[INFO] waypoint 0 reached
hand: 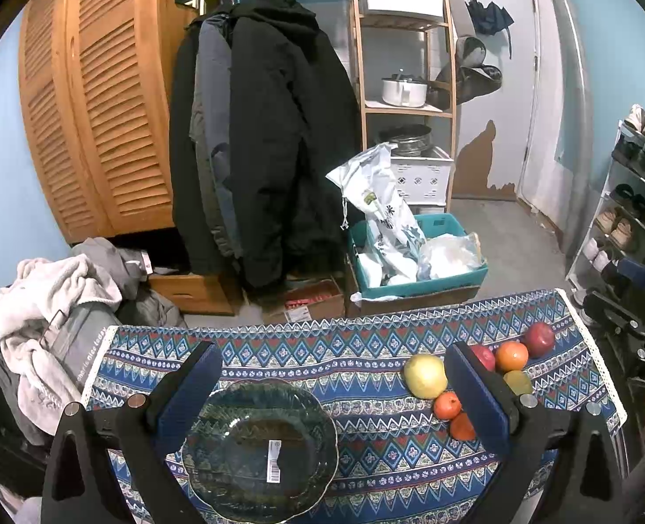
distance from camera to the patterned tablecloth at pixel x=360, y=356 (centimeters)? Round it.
Measured from the camera, the patterned tablecloth at pixel x=360, y=356 is 44 cm away.
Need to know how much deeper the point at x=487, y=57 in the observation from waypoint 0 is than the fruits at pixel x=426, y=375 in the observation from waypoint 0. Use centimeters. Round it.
How much farther the point at x=487, y=57 in the observation from waypoint 0 is than the fruits at pixel x=426, y=375 in the observation from waypoint 0 from the camera: 66 cm.
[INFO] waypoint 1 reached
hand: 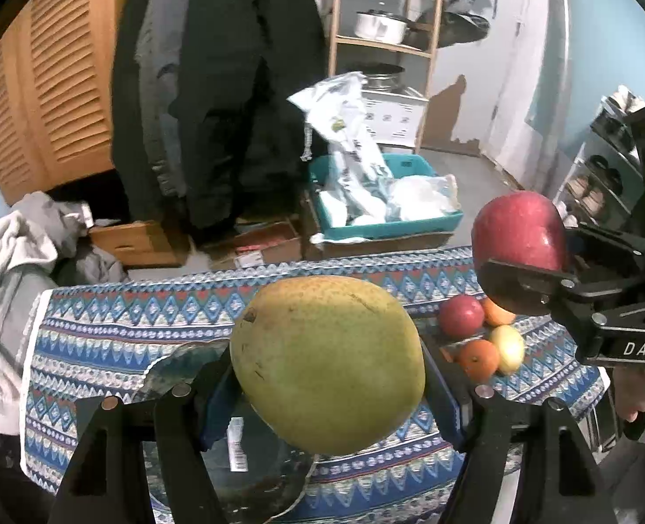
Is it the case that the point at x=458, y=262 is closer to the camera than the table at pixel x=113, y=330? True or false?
False
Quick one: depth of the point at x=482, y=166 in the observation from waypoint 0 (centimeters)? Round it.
The depth of the point at x=482, y=166 in the observation from waypoint 0 is 150 cm.
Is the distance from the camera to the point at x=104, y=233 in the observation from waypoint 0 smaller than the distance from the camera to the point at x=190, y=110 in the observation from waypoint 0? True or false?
False
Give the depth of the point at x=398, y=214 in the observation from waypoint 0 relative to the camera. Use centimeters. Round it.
The depth of the point at x=398, y=214 in the observation from waypoint 0 is 72 cm.
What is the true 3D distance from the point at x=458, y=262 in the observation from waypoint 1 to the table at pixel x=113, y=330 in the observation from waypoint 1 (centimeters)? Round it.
The Euclidean distance from the point at x=458, y=262 in the observation from waypoint 1 to the table at pixel x=113, y=330 in the observation from waypoint 1 measures 62 cm.
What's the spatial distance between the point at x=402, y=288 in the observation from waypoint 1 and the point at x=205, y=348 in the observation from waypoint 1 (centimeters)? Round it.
A string stretched from the point at x=402, y=288 in the observation from waypoint 1 to the point at x=205, y=348 in the observation from waypoint 1 would measure 31 cm.
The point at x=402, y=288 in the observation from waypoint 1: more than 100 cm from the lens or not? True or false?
False
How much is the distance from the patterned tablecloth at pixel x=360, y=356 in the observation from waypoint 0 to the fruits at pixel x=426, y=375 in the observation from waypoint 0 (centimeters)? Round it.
The estimated distance from the fruits at pixel x=426, y=375 in the observation from waypoint 0 to the patterned tablecloth at pixel x=360, y=356 in the observation from waypoint 0 is 12 cm.
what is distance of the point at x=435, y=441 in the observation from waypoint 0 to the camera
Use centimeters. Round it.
Judging by eye, the point at x=435, y=441 in the observation from waypoint 0 is 32 cm from the camera.
